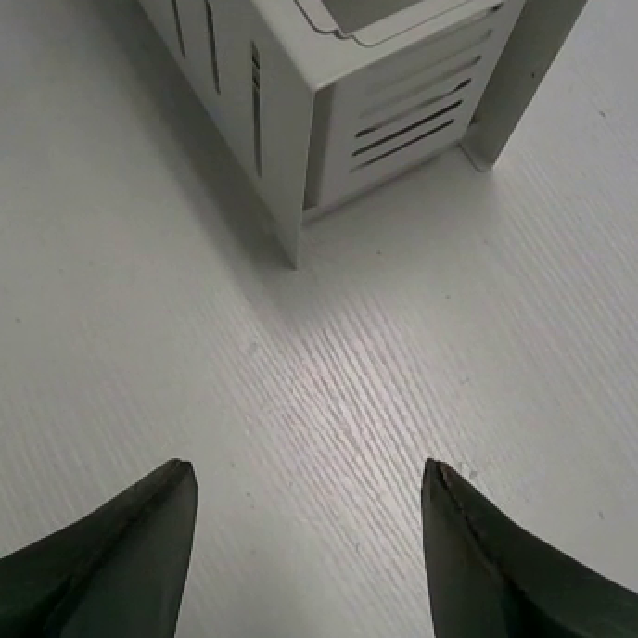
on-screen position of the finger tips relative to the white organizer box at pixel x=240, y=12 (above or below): below
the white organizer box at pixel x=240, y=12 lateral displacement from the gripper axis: left: 2.4 centimetres
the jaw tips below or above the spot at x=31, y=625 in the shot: above
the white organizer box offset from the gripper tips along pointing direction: 14.5 centimetres
